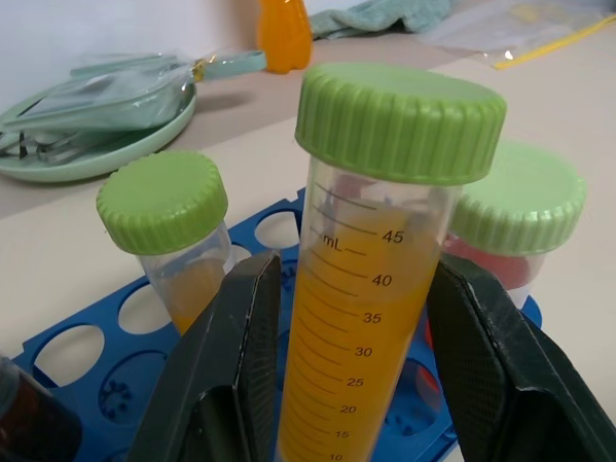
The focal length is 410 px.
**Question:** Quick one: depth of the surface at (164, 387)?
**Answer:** 2.4 inches

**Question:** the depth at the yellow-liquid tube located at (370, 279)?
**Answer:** 3.0 inches

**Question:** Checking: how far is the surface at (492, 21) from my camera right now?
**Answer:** 20.4 inches

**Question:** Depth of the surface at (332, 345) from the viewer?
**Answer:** 3.4 inches

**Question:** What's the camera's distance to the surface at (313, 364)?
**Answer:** 3.7 inches

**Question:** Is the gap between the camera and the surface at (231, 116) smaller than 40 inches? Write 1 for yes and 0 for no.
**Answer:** 1

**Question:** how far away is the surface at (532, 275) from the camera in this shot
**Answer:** 4.0 inches

